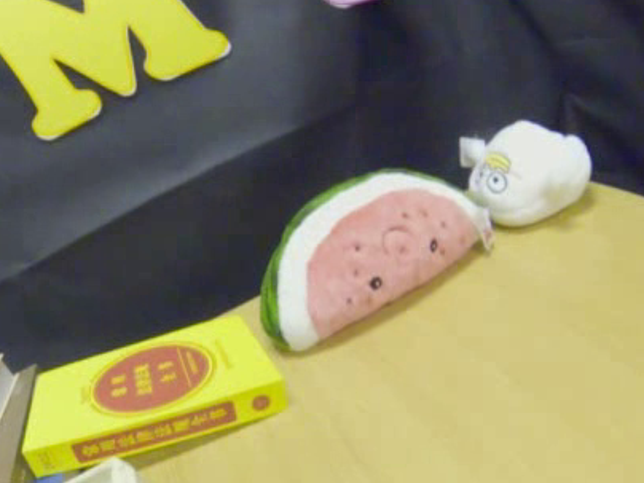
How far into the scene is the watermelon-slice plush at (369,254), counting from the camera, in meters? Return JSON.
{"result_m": 0.573}

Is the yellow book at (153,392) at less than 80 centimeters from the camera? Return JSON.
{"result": true}

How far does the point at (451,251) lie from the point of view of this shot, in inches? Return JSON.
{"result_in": 24.2}

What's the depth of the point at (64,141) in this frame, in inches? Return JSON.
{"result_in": 28.0}

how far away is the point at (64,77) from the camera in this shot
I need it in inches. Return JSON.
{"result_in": 27.5}

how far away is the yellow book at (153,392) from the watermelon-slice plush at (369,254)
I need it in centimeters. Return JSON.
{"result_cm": 28.8}

